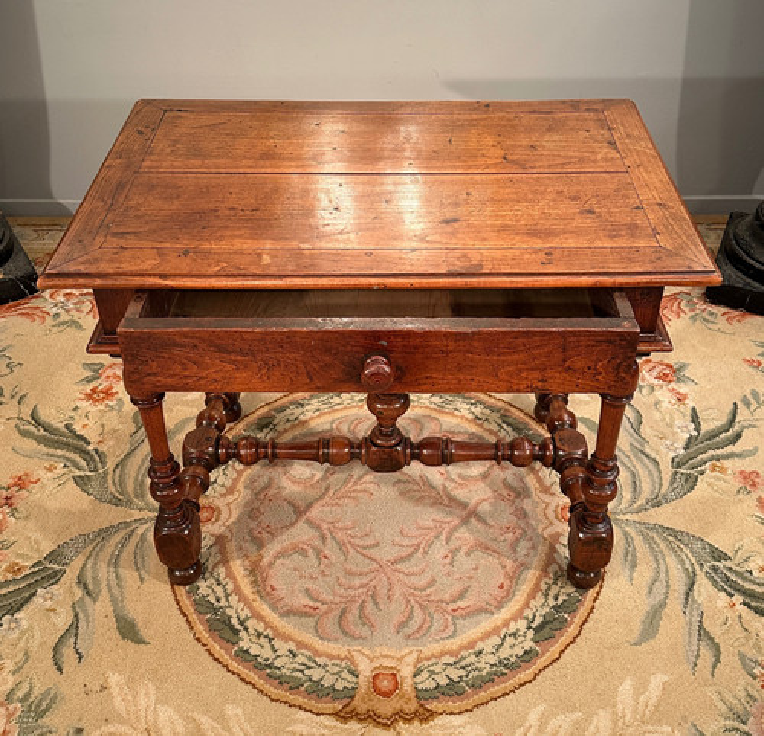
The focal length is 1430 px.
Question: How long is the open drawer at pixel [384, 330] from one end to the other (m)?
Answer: 0.77

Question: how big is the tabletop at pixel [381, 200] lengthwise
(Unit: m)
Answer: 0.96

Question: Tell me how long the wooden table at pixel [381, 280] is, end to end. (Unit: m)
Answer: 1.07

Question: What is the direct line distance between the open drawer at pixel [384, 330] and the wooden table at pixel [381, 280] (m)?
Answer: 0.08

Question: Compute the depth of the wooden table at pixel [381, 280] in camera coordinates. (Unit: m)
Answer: 2.11

